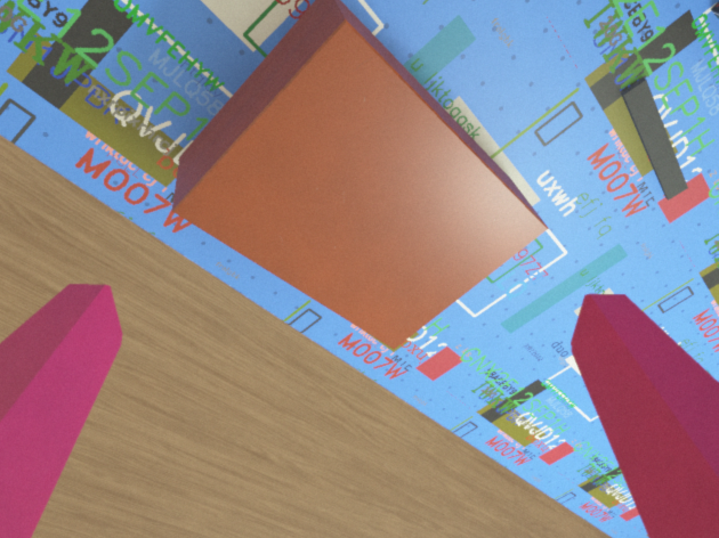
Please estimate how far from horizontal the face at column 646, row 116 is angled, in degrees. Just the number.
0

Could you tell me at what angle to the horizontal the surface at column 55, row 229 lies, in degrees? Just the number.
0

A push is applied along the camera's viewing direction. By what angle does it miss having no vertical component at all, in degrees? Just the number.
50

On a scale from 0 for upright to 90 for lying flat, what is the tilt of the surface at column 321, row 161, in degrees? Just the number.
90

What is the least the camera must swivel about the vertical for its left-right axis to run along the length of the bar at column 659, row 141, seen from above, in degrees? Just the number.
54

